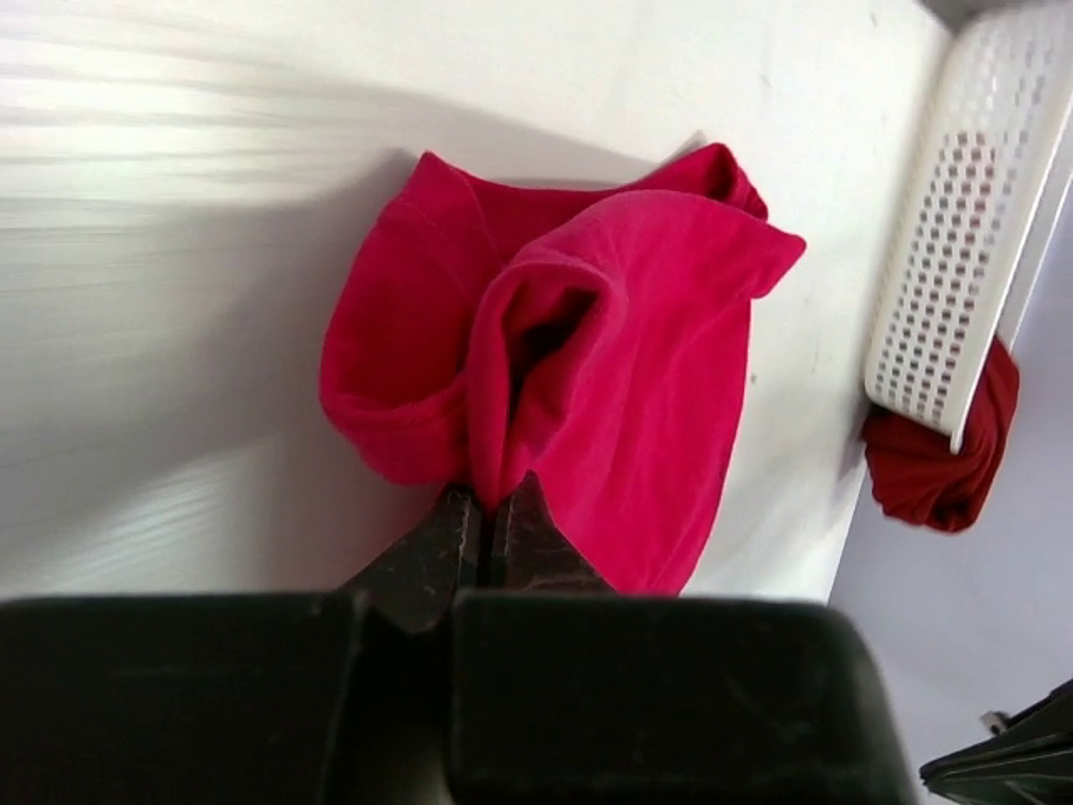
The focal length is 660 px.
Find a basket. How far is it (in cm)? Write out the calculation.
Position in the image: (968, 218)
Opposite edges: (906, 194), (1030, 231)
Apparent span = sqrt((1030 - 906)^2 + (231 - 194)^2) = 129 px
Physical span ≈ 8.9 cm
Depth = focal length * physical span / apparent span = 660 * 8.9 / 129 = 45.5 cm
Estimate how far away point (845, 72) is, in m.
0.349
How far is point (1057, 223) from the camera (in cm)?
62.5
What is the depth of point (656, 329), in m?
0.247
